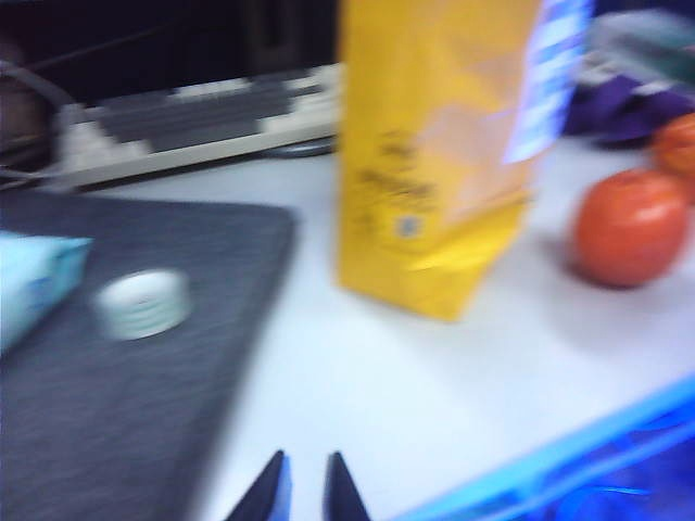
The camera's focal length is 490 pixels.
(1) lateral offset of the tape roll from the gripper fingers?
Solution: Left: 0.117 meters
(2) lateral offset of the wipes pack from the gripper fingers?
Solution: Left: 0.180 meters
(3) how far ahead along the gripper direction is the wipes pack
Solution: 0.180 meters
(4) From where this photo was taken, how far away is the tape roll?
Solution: 0.288 meters
